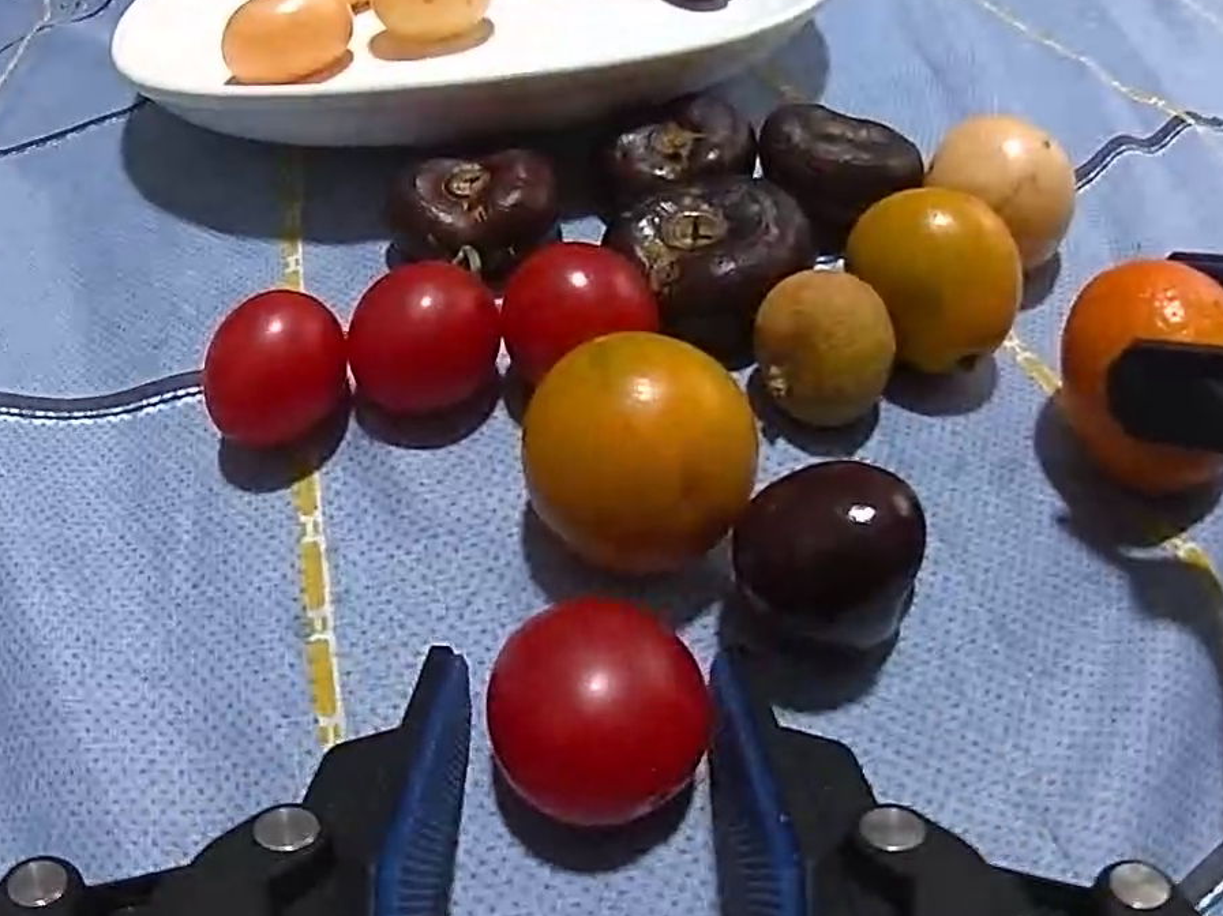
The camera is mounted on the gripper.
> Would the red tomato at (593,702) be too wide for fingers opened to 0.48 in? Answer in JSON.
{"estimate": true}
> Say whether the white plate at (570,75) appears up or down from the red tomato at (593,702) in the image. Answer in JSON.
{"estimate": "up"}
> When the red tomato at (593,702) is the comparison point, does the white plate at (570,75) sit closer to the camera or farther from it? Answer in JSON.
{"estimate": "farther"}
